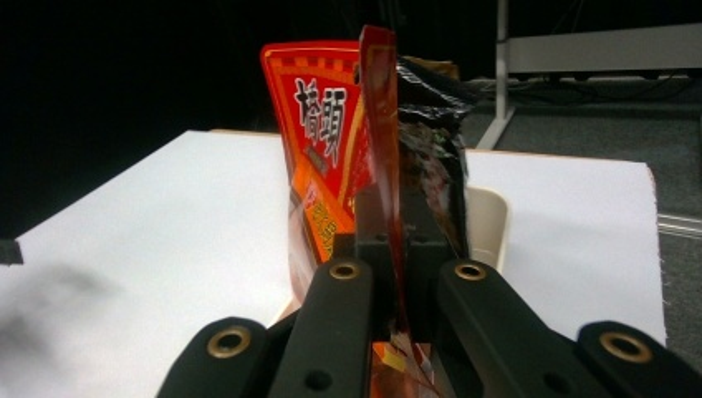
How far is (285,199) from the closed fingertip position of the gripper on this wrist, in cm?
38.3

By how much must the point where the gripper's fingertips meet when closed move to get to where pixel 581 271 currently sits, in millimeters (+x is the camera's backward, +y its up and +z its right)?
(-185, -54, 184)

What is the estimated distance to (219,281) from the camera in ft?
1.272

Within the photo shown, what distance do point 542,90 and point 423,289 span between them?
2.201 meters

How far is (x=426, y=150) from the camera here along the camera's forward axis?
0.391 ft

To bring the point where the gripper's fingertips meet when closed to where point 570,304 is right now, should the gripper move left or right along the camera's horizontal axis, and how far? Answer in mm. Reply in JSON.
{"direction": "right", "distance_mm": 162}

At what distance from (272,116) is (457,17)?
1.171m

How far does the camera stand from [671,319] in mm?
867

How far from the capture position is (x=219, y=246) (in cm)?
43.8

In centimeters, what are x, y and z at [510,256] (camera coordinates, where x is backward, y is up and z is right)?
(-32.7, -5.2, 14.6)

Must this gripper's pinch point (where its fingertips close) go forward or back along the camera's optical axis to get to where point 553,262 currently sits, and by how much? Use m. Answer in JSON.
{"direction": "forward", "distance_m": 0.197}

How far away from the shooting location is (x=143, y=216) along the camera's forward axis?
0.535 m

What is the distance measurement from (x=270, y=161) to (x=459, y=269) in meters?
0.540

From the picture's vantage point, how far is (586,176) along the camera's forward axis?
1.266 ft

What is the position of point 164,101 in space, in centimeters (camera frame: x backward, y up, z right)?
(-137.7, 37.1, -71.4)

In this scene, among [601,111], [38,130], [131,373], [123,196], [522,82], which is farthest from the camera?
[522,82]

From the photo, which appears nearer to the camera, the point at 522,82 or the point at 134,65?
the point at 134,65

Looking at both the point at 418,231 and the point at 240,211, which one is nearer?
the point at 418,231

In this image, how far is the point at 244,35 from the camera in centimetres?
154.5

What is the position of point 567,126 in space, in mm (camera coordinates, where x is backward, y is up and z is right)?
(-1617, 324, 979)

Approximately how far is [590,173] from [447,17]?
1914 mm

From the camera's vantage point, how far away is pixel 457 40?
2.064 meters

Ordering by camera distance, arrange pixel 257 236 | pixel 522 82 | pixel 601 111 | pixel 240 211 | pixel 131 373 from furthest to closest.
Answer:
pixel 522 82, pixel 601 111, pixel 240 211, pixel 257 236, pixel 131 373

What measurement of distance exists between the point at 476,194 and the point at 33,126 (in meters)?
1.255

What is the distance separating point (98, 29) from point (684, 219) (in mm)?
1926

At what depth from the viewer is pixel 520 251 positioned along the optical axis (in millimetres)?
328

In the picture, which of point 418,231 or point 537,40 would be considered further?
point 537,40
